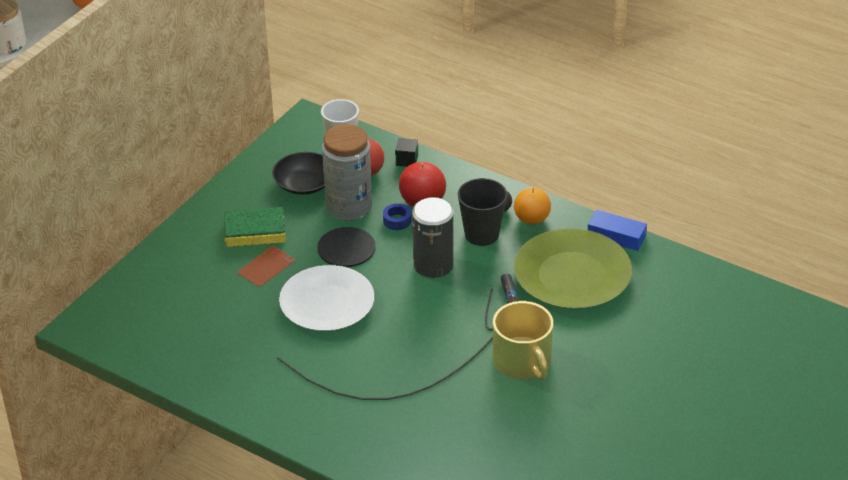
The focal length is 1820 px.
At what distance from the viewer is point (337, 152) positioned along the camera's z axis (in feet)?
9.760

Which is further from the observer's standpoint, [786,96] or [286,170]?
[786,96]

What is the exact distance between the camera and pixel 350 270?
2.954 m

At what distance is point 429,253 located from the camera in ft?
9.586

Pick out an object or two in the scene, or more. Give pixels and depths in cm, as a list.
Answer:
- card [266, 266]: 298.7 cm
- block [406, 152]: 315.8 cm

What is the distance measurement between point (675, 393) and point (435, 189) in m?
0.562

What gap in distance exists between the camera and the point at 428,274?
116.25 inches

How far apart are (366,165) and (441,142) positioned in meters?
1.268

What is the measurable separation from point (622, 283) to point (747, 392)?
0.939 ft

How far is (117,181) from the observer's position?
306.0 cm

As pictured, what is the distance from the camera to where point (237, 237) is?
9.889ft

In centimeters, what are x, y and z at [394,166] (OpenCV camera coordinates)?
(-5.2, -12.9, 318.1)

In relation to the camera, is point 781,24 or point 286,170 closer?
point 286,170

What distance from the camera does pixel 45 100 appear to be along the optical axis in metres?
2.814

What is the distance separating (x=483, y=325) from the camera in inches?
113.32

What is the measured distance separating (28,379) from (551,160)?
156.9cm

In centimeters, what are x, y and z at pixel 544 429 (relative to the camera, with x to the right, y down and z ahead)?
(18.0, 28.2, 271.0)

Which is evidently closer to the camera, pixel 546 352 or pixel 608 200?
pixel 546 352
